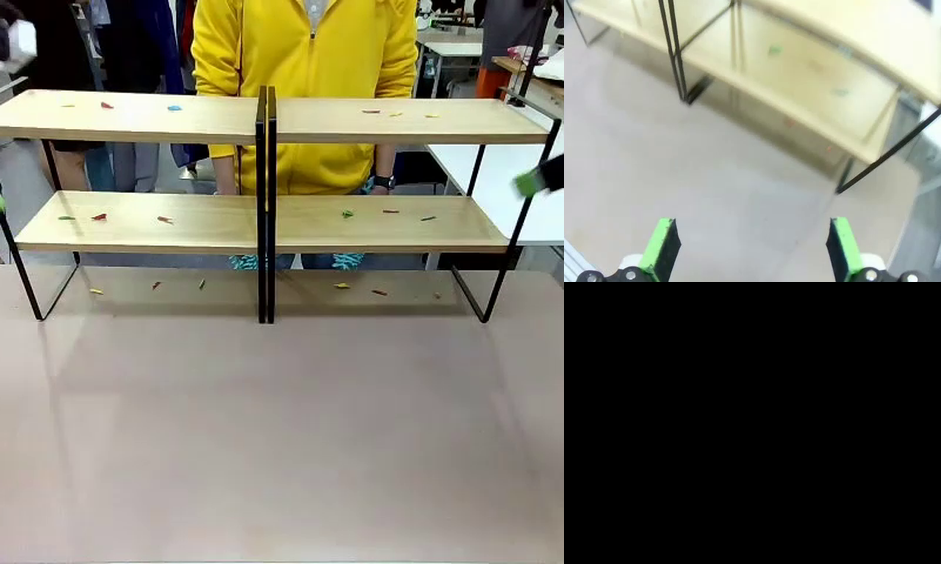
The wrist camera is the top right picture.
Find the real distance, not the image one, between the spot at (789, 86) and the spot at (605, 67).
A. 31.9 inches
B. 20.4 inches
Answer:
B.
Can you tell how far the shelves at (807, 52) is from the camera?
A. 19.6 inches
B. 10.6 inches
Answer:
A.
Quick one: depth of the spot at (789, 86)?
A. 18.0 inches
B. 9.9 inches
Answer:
A.
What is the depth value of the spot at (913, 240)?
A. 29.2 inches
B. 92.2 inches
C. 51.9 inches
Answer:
C.
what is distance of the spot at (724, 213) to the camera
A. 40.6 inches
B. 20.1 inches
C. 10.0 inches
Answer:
B.
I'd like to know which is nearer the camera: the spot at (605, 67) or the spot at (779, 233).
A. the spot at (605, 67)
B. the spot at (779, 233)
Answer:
B.
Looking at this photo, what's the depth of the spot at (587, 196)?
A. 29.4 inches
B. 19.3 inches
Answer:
B.
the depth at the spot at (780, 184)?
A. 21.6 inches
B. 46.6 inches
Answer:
A.
